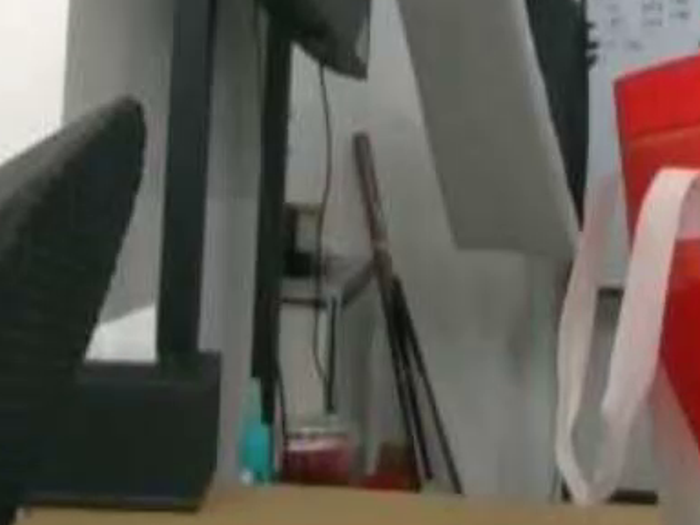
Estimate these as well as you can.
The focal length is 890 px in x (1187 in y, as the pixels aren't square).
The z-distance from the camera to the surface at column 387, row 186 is 319 centimetres.
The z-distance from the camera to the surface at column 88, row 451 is 82 centimetres.
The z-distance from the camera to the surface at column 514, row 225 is 194 centimetres.
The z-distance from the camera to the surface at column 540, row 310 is 314 centimetres.
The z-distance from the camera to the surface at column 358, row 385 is 321 centimetres.
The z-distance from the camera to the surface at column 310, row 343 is 201 centimetres.
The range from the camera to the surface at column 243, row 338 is 162 centimetres.
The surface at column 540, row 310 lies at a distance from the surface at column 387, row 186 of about 64 centimetres.
